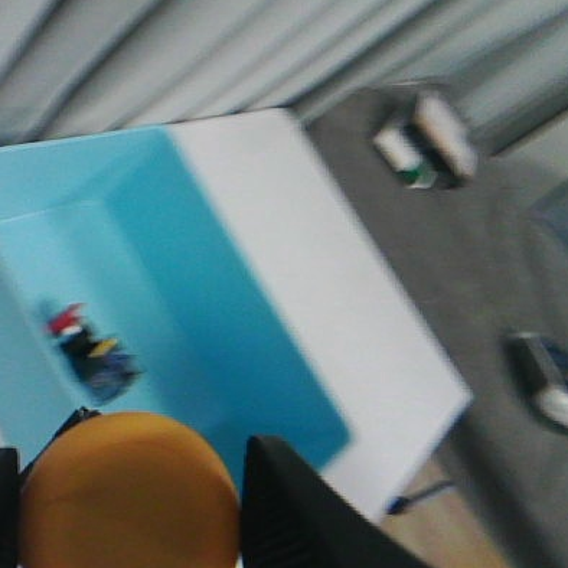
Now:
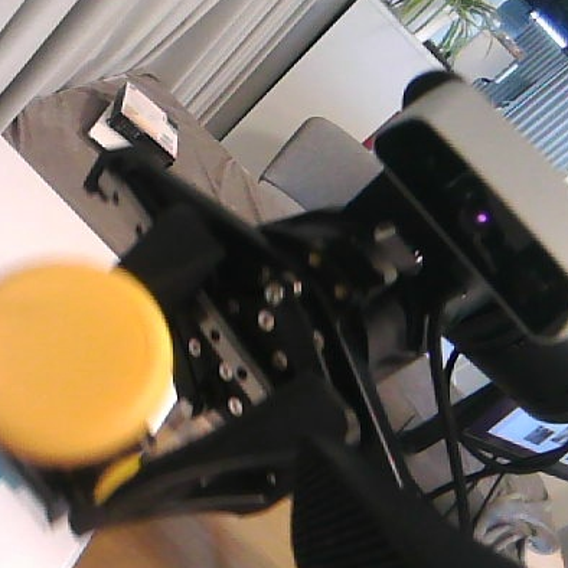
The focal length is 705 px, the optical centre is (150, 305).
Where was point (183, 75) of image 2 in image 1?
[473, 89]
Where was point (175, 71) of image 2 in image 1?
[466, 84]
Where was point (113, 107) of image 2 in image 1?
[404, 114]
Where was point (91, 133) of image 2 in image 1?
[377, 139]
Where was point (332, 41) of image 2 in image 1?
out of view
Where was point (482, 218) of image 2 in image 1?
out of view
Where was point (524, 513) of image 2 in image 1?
out of view
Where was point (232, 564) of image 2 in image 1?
out of view
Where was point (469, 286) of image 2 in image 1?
out of view
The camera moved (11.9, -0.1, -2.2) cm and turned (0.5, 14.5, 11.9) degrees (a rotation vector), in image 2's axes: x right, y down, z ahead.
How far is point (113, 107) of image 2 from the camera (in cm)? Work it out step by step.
Same point in image 1: (404, 114)
Lens distortion: small
Without the rotation = (404, 114) rotated by (-0.5, -14.5, -11.9) degrees = (175, 102)
Parallax in x = 175 - 113 = 62 px
Pixels from centre = 175 - 150 = 25 px
Depth = (focal length × move right - pixels from centre × move ahead) / parallax = (705 × 11.9 - 25 × (-2.2)) / 62 = (8389.5 - (-55)) / 62 = 8444.5 / 62 = 136.2 cm
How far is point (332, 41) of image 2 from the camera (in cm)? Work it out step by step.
Same point in image 1: out of view, so can't triangulate
Depth by eye ≈ 229.8 cm
